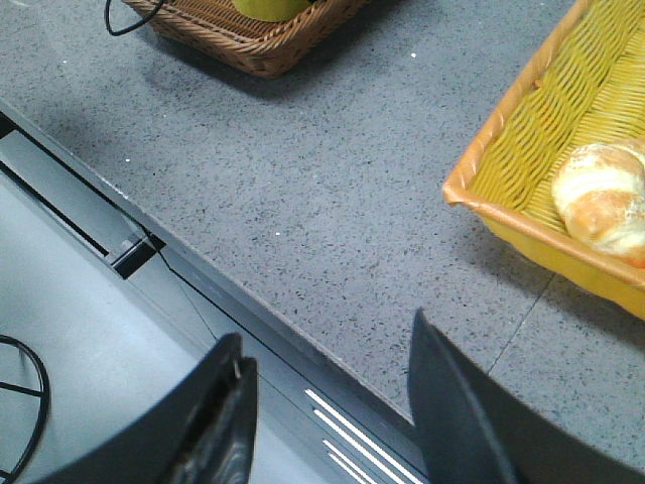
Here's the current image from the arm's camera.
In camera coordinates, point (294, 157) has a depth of 42.6cm.
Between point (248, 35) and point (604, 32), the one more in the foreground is point (604, 32).
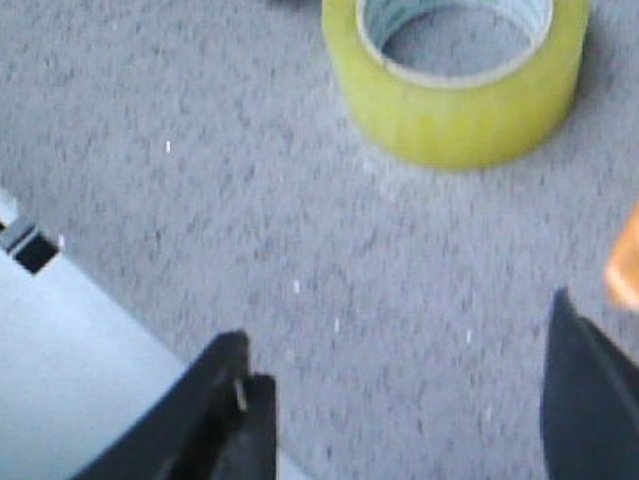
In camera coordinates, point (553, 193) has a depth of 36.2cm.
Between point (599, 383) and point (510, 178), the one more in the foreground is point (599, 383).
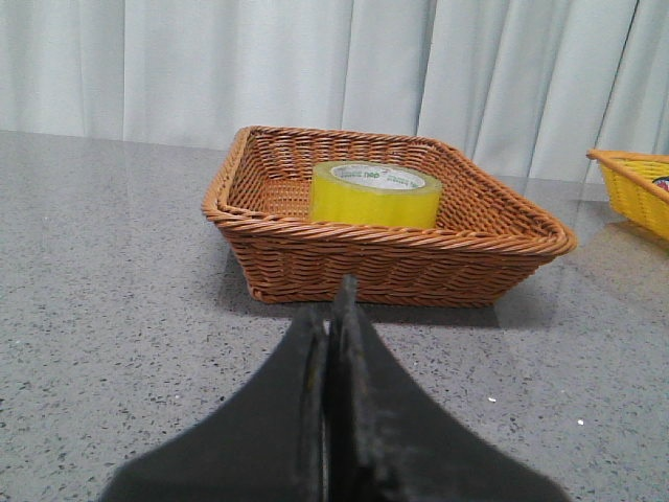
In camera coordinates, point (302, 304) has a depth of 34.1cm.
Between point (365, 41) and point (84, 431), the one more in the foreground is point (84, 431).
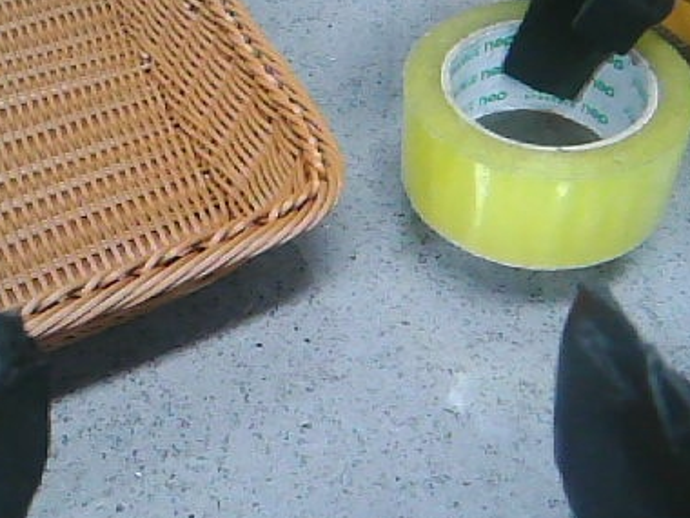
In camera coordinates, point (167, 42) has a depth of 43.0cm.
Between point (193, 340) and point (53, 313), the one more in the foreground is point (53, 313).
